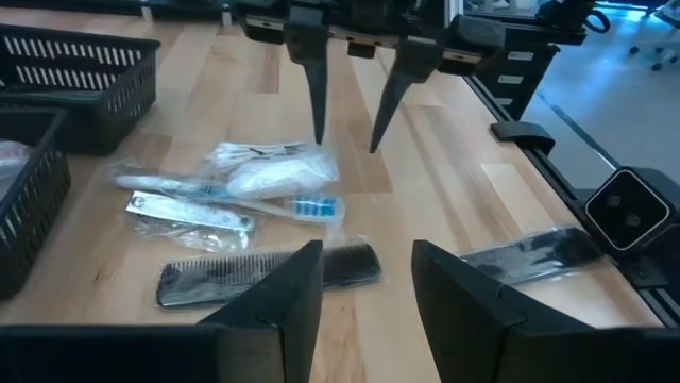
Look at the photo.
Relative to the toothbrush @ (228, 196), is a rightward gripper move in the camera view a move toward or away from it? -> away from
Is more or less of the toothbrush @ (228, 196) found on the photo's left half than on its right half? -> more
